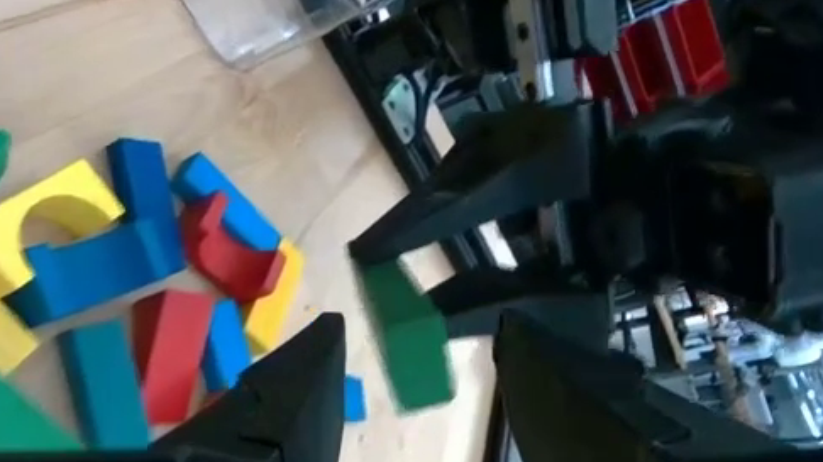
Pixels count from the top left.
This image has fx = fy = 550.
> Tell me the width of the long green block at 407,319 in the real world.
0.6 inches
